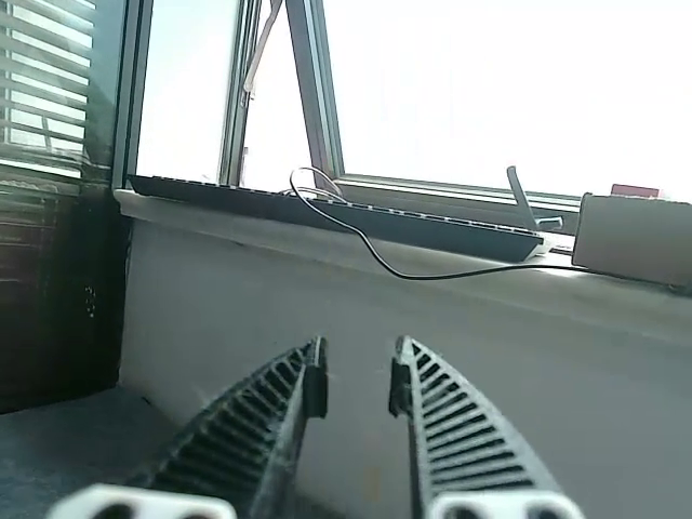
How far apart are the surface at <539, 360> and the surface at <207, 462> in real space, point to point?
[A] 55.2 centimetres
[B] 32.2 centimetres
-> [B] 32.2 centimetres
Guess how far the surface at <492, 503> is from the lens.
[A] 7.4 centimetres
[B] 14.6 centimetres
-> [A] 7.4 centimetres
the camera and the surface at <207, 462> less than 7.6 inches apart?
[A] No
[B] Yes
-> [B] Yes
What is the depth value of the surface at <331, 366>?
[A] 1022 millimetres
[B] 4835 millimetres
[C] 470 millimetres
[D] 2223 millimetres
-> [C] 470 millimetres
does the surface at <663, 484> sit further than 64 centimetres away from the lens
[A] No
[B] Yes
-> [A] No
